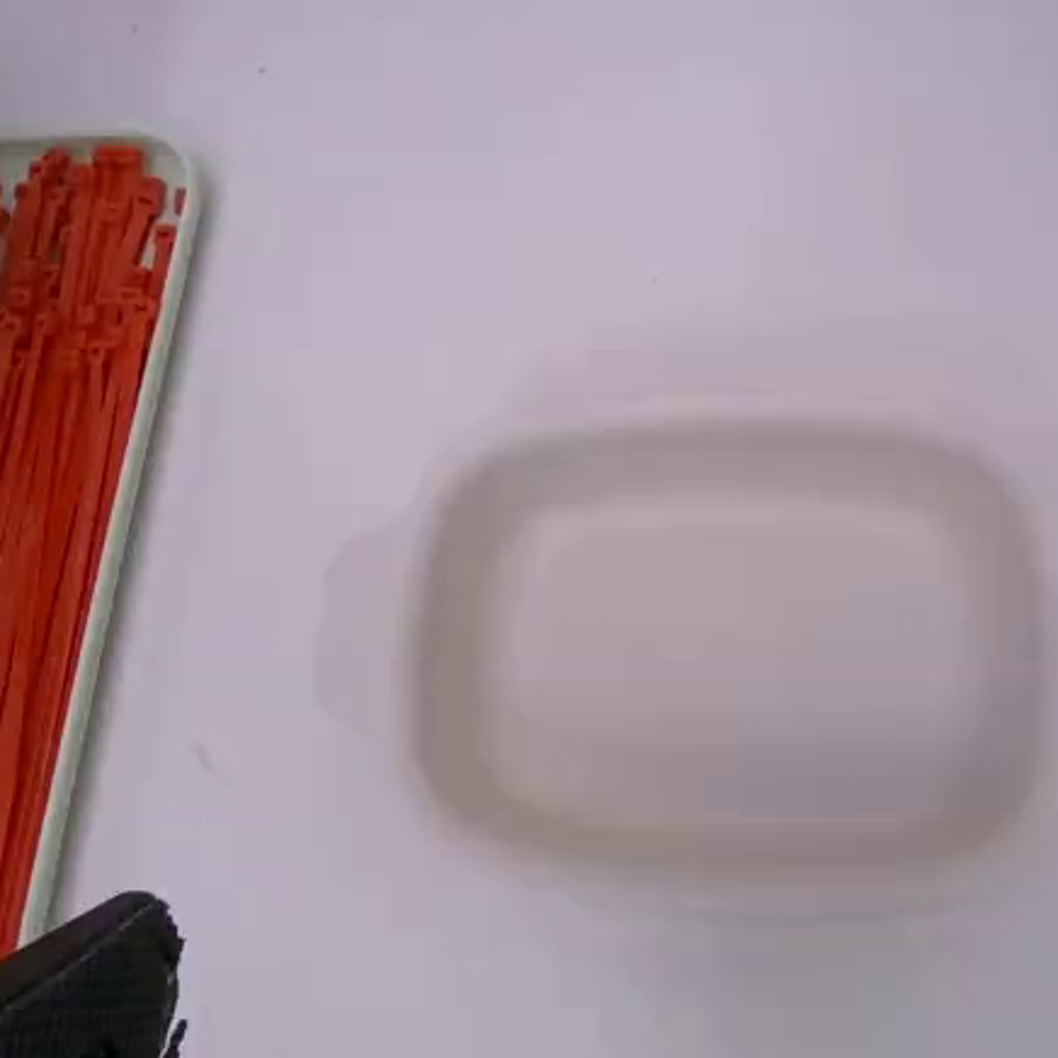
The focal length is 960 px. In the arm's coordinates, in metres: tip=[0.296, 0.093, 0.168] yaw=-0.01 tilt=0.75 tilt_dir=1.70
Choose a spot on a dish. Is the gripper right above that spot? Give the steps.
Dish: pixel (734, 644)
Where the gripper would land: (723, 900)
Error right in the picture: about 0.005 m
Error up in the picture: about 0.079 m
Picture right, in the arm's axes = (cos(yaw), sin(yaw)) = (cos(-0.01), sin(-0.01)) = (1.000, -0.010)
Picture up, in the arm's axes = (-sin(yaw), cos(yaw)) = (0.010, 1.000)
Move = error right * picture right + error up * picture up = 0.005 * (1.000, -0.010) + 0.079 * (0.010, 1.000) = (0.006, 0.079) m
Goal = tip + move = (0.296, 0.093) + (0.006, 0.079) = (0.302, 0.172) m
Length of the move = sqrt(0.006^2 + 0.079^2) = 0.079 m
Lined up (within 0.02 m)? 0.079 >= 0.02, so no
